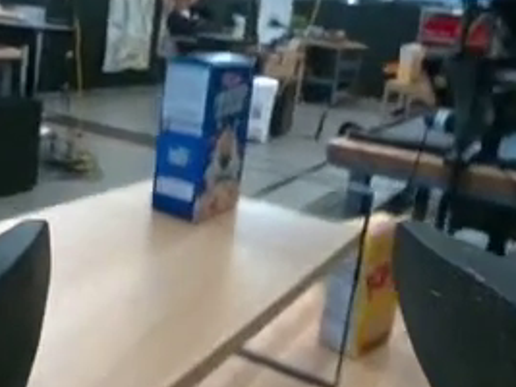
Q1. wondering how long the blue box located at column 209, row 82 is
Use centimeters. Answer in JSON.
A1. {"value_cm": 12.7}

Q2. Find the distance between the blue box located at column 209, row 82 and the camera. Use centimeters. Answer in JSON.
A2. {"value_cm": 45.5}

